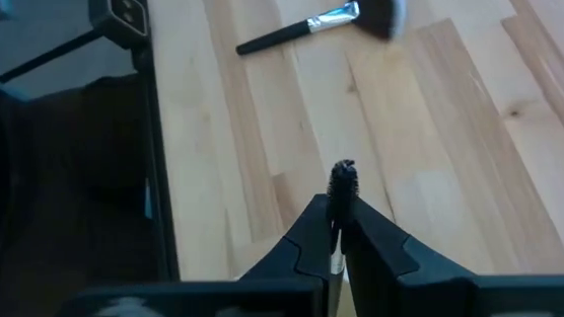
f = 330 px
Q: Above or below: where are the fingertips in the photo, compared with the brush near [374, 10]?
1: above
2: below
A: 2
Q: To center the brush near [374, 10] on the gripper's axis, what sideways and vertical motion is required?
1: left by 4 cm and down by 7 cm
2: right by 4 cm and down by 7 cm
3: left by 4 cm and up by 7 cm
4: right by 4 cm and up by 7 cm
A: 4
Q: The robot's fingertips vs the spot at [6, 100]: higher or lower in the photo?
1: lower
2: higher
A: 1
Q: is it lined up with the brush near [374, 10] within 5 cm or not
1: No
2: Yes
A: 1
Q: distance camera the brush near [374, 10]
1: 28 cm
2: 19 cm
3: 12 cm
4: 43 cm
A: 1
